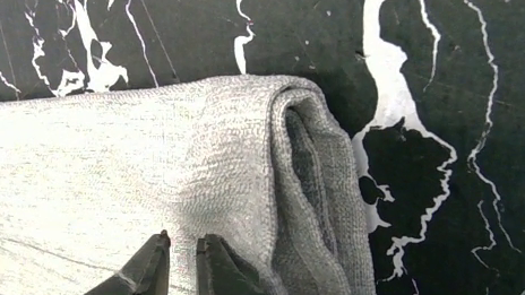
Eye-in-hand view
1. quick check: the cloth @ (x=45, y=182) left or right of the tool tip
left
